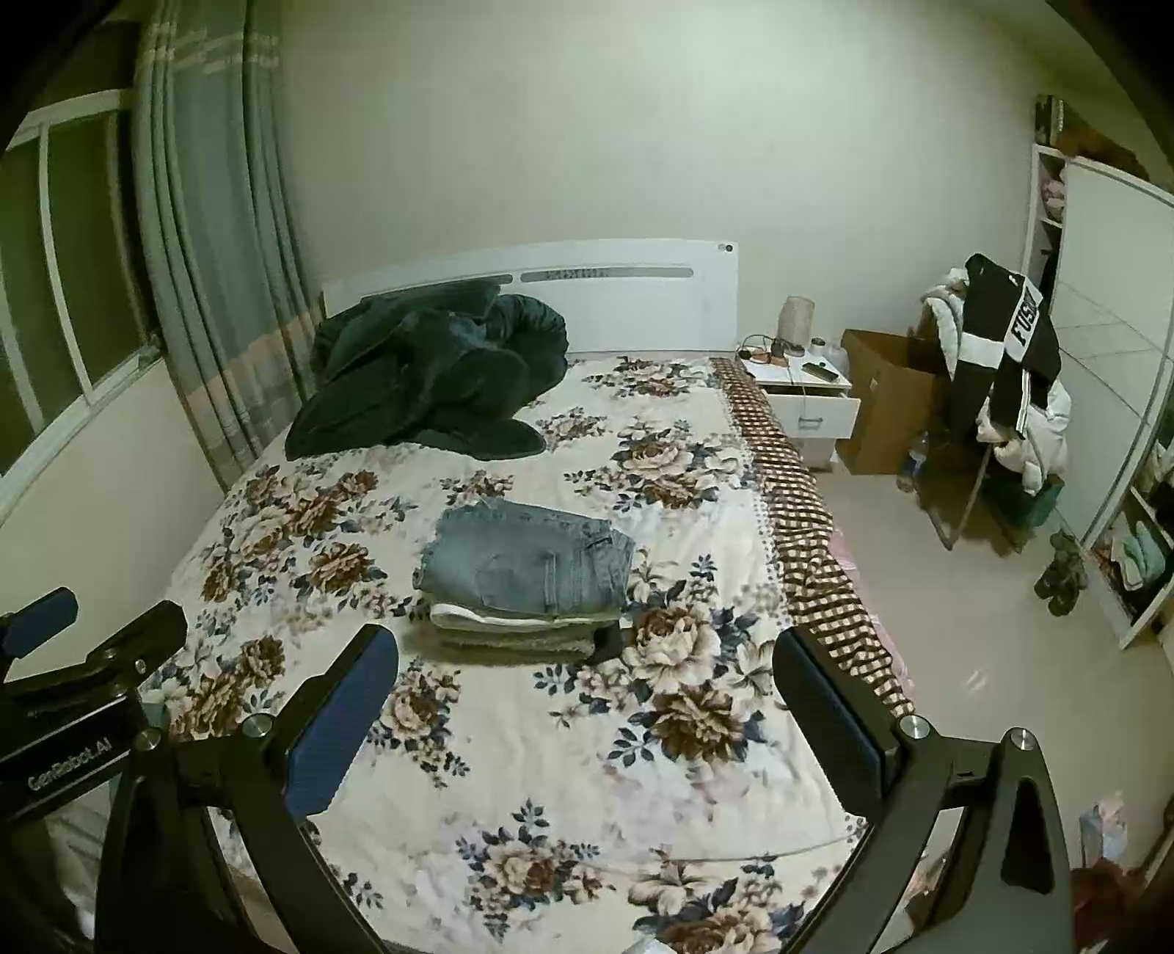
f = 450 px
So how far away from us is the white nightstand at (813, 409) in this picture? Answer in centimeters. 169.2 cm.
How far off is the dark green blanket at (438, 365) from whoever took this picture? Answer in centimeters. 126.1 cm.
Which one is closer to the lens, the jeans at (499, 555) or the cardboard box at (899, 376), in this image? The jeans.
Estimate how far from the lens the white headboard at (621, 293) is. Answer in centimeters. 178.8 cm.
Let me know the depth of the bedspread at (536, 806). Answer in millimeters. 579 mm.
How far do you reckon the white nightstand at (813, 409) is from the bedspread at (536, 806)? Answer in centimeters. 173.8 cm.
